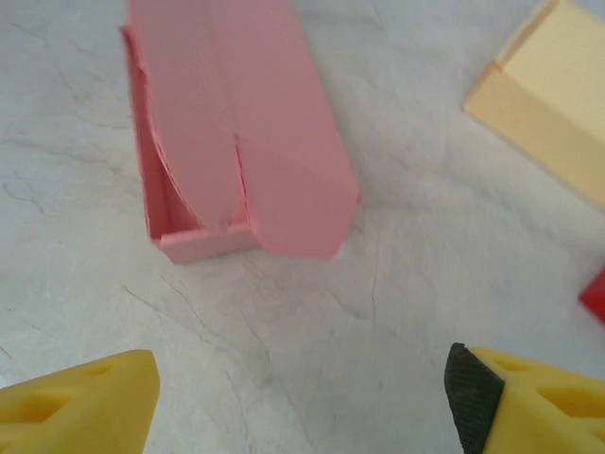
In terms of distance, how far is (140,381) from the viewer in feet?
0.275

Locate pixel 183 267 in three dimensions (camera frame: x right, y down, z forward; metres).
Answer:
(-0.067, 0.023, 0.218)

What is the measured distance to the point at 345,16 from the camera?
1.009 feet

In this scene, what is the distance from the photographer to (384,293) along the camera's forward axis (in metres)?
0.227

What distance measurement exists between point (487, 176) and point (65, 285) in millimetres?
282

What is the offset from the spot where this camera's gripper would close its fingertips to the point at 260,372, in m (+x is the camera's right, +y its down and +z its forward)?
(-0.022, 0.044, 0.110)

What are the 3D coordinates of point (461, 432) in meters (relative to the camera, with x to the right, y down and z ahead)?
(0.039, 0.048, 0.087)

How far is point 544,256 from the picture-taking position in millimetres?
248

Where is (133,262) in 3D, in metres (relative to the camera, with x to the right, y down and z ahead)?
(-0.096, 0.020, 0.216)

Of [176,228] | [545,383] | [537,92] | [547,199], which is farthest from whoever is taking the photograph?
[547,199]

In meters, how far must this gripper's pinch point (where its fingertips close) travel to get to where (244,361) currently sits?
0.121

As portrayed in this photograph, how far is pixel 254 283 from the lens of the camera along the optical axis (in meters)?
0.220

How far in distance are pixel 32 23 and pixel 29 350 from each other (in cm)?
23.3

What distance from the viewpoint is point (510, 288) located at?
0.779 feet

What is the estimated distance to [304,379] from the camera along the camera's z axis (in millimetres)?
204

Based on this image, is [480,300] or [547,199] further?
[547,199]

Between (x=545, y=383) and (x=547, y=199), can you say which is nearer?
(x=545, y=383)

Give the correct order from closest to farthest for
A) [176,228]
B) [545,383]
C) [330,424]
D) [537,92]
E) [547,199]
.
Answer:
[545,383] < [330,424] < [176,228] < [537,92] < [547,199]

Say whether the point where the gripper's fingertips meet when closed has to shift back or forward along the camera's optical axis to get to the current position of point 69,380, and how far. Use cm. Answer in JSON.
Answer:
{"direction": "back", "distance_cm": 2.0}

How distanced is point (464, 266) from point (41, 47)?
1.081ft

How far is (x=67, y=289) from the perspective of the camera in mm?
206

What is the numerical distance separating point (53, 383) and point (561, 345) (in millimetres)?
265

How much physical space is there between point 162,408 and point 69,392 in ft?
0.460

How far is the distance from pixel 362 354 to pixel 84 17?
310 millimetres

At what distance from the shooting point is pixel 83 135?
9.51 inches

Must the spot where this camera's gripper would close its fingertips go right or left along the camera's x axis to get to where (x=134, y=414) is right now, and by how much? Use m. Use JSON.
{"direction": "left", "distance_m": 0.037}

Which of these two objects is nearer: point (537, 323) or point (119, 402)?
point (119, 402)
